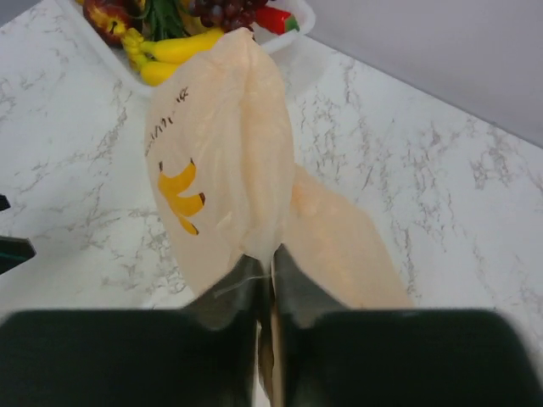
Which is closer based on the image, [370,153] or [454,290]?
[454,290]

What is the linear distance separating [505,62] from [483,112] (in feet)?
0.291

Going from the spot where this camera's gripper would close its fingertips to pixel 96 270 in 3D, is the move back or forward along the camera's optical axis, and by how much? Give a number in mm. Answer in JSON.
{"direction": "forward", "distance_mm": 212}

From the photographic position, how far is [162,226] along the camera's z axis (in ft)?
1.284

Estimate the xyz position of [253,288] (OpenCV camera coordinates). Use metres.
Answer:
(-0.005, 0.024, 0.095)

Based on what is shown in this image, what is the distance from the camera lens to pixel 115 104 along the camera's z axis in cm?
45.8

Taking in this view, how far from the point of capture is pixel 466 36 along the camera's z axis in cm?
47.1

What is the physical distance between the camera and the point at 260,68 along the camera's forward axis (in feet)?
0.533

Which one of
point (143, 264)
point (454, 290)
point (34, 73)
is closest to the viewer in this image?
point (143, 264)

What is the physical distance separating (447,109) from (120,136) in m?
0.503

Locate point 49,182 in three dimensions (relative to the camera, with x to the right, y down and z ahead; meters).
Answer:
(-0.267, -0.026, 0.397)

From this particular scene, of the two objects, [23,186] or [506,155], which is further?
[506,155]

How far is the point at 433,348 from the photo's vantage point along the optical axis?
0.103 ft

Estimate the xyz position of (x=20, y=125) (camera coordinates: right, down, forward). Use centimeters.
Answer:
(-32.3, -10.2, 42.5)

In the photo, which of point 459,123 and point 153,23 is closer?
point 153,23

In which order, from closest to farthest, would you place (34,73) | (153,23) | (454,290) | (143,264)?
(143,264), (454,290), (153,23), (34,73)

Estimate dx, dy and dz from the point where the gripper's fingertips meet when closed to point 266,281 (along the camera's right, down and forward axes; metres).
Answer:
(0.001, 0.005, -0.041)

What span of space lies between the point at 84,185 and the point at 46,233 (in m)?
0.069

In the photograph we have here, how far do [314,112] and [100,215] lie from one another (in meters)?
0.326

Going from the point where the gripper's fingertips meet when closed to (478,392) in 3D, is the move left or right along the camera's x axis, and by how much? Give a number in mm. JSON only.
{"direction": "right", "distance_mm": 20}

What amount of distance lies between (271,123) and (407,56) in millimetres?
486

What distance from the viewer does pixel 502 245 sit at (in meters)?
0.440

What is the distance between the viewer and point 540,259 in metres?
0.439

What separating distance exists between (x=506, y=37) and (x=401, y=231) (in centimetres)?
30.5

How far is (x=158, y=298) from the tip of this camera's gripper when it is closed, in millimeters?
252

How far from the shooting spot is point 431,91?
1.819 feet

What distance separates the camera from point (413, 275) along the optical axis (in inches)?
15.97
